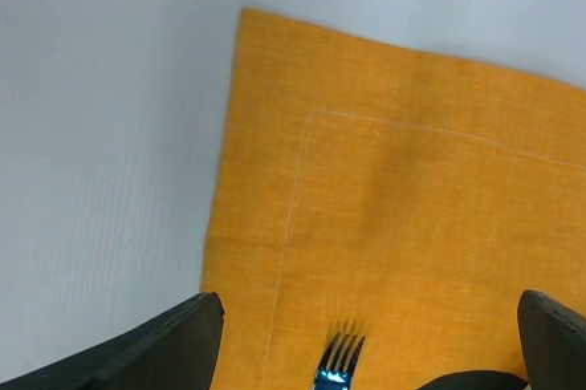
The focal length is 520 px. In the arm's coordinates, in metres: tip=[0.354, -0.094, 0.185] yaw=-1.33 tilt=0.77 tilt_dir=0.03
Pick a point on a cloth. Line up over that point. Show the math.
Cloth: at (403, 189)
Spot straight below the gripper: (317, 239)
Offset right in the picture ≈ 0.052 m
Offset up in the picture ≈ 0.030 m
Picture right, in the arm's axes = (cos(yaw), sin(yaw)) = (cos(-1.33), sin(-1.33)) = (0.238, -0.971)
Picture up, in the arm's axes = (-sin(yaw), cos(yaw)) = (0.971, 0.238)
Move = offset right * picture right + offset up * picture up = 0.052 * (0.238, -0.971) + 0.030 * (0.971, 0.238) = (0.042, -0.043) m
Target = tip + move = (0.354, -0.094) + (0.042, -0.043) = (0.396, -0.137) m
Length of the move = sqrt(0.042^2 + (-0.043)^2) = 0.060 m
Lined up to begin with (within 0.02 m)? 0.060 >= 0.02, so no
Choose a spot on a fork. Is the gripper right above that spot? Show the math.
Fork: at (336, 370)
Spot straight below the gripper: (317, 239)
Offset right in the picture ≈ 0.010 m
Offset up in the picture ≈ -0.082 m
Picture right, in the arm's axes = (cos(yaw), sin(yaw)) = (cos(-1.33), sin(-1.33)) = (0.238, -0.971)
Picture up, in the arm's axes = (-sin(yaw), cos(yaw)) = (0.971, 0.238)
Move = offset right * picture right + offset up * picture up = 0.010 * (0.238, -0.971) + (-0.082) * (0.971, 0.238) = (-0.077, -0.029) m
Target = tip + move = (0.354, -0.094) + (-0.077, -0.029) = (0.277, -0.123) m
Length of the move = sqrt((-0.077)^2 + (-0.029)^2) = 0.082 m
Lined up (within 0.02 m)? 0.082 >= 0.02, so no
